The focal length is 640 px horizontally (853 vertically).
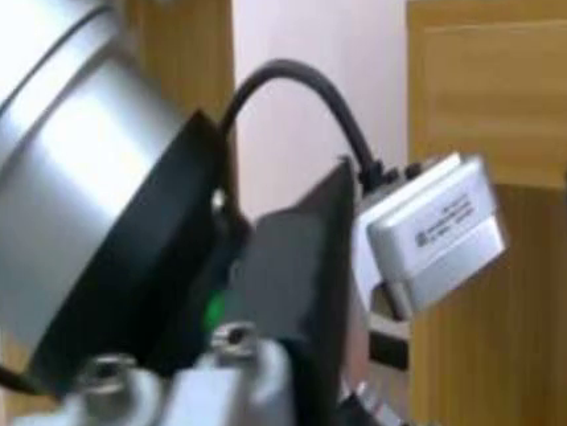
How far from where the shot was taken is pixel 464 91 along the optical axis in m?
0.426

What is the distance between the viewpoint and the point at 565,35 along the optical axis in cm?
36.9

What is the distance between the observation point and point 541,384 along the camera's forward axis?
543 mm

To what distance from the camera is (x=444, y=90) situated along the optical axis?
0.437 metres

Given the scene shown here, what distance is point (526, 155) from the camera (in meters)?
0.394

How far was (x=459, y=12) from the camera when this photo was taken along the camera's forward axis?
424mm

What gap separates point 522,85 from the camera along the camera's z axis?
39.4cm
